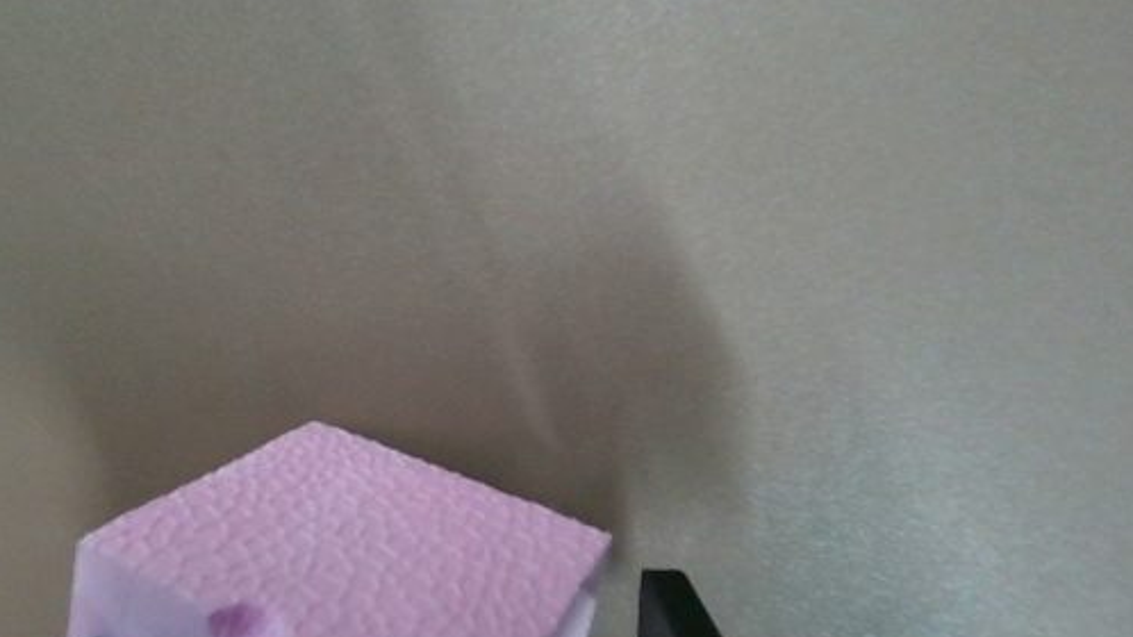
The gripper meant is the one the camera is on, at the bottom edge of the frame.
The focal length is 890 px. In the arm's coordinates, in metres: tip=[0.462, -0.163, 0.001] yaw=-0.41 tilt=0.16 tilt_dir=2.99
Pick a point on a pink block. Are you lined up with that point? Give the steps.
Pink block: pixel (351, 624)
Spot straight below the gripper: (381, 613)
Error right in the picture ≈ 0.006 m, ignoring height (the point only appears left of the landing spot because of the viewpoint)
Error up in the picture ≈ 0.022 m
Picture right, in the arm's axes = (cos(yaw), sin(yaw)) = (cos(-0.41), sin(-0.41)) = (0.917, -0.399)
Picture up, in the arm's axes = (-sin(yaw), cos(yaw)) = (0.399, 0.917)
Move = error right × picture right + error up × picture up = 0.006 × (0.917, -0.399) + 0.022 × (0.399, 0.917) = (0.014, 0.018) m
New position = tip + move = (0.462, -0.163) + (0.014, 0.018) = (0.476, -0.145) m
Distance to move = √(0.014² + 0.018²) = 0.023 m
Lined up (within 0.02 m)? 0.023 ≥ 0.02, so no
